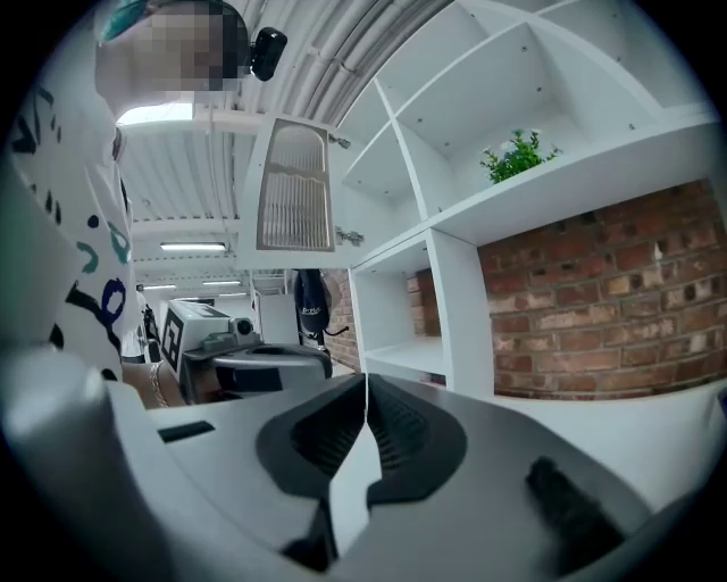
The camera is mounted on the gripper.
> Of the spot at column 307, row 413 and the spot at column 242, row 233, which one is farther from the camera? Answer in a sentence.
It's the spot at column 242, row 233.
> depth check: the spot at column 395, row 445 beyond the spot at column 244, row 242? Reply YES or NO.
NO
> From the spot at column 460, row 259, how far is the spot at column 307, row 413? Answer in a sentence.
I get 14.5 inches.
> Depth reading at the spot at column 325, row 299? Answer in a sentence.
It's about 29.5 inches away.
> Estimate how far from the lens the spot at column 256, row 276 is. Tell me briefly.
Depth: 109.4 inches.
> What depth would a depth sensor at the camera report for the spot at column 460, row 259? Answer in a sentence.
Its depth is about 13.0 inches.
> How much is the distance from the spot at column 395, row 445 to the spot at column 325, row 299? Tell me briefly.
Straight line: 27.8 inches.
